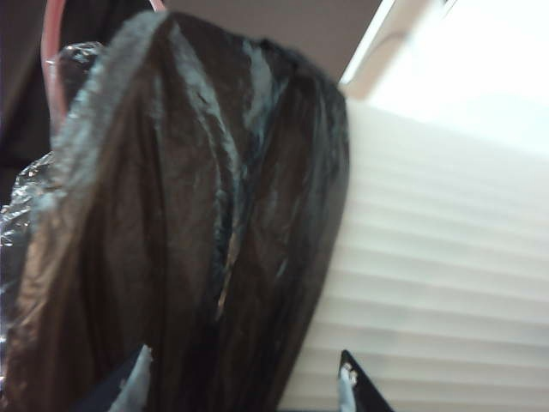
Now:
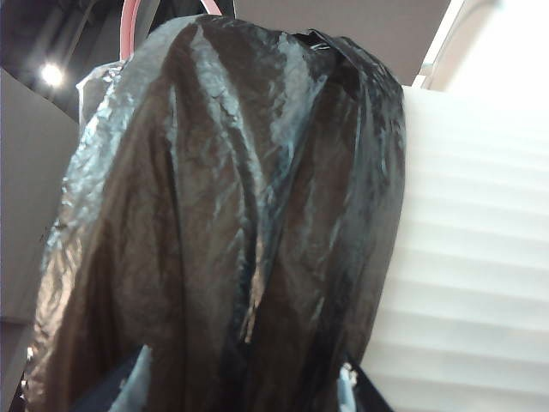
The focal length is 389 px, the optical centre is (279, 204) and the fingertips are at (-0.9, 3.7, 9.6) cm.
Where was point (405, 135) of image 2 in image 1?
[348, 133]
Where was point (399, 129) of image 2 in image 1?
[345, 128]
